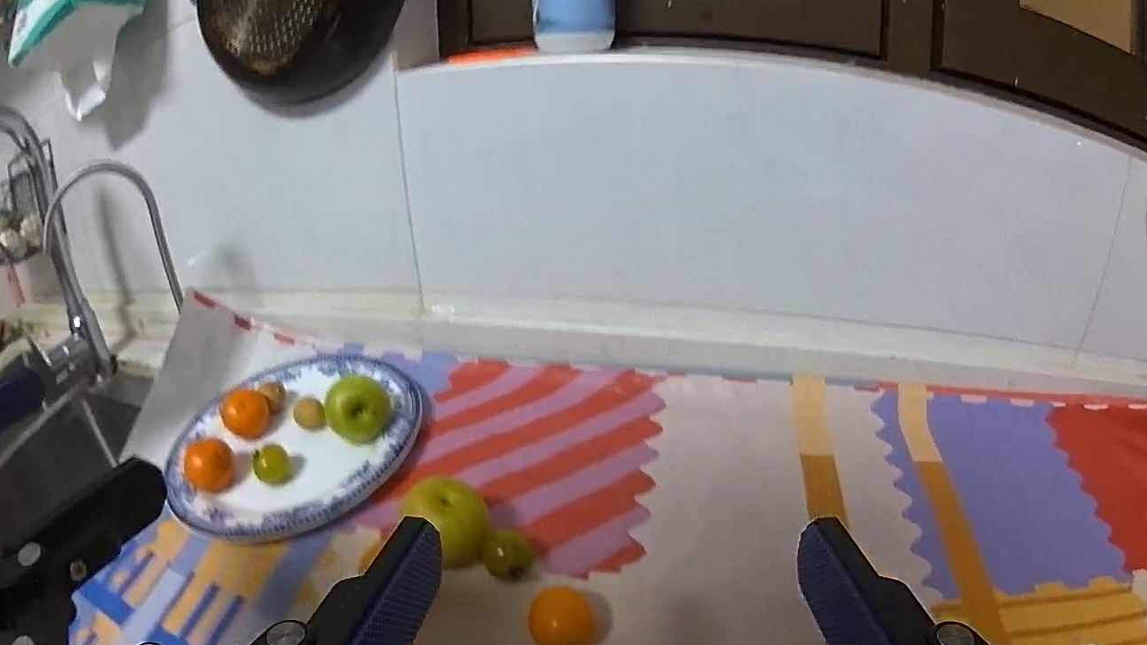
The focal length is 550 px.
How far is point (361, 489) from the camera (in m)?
0.311
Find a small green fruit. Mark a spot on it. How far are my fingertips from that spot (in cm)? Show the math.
Where the fingertips would meet: at (625, 521), depth: about 12.9 cm
Small green fruit: at (508, 553), depth: about 26.7 cm
Forward = object depth - fingertip depth = 26.7 - 12.9 = 13.8 cm
Right of the fingertips: about -5.8 cm
Down from the fingertips: about 5.7 cm
Distance = sqrt(forward^2 + right^2 + down^2) = sqrt(13.8^2 + (-5.8)^2 + 5.7^2) = 16.0 cm
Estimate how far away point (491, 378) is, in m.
0.438
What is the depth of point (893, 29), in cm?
33.2
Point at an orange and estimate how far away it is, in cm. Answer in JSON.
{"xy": [561, 619], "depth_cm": 23.0}
